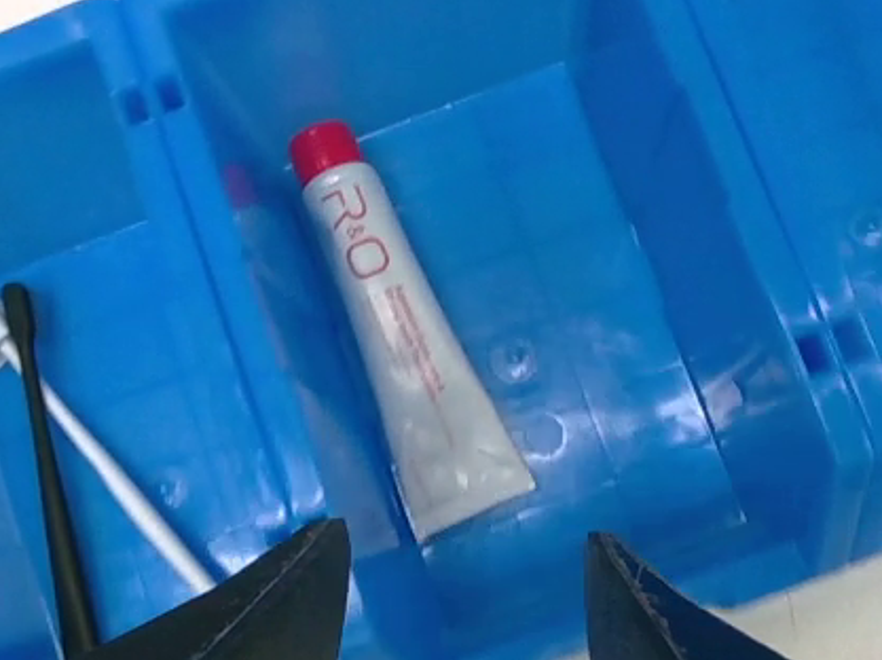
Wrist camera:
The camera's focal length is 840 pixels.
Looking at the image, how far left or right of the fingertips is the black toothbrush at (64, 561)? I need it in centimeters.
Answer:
16.3 centimeters left
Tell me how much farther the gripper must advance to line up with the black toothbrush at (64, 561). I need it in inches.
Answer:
3.4 inches
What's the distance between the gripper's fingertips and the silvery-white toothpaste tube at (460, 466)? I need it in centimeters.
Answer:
16.2 centimeters
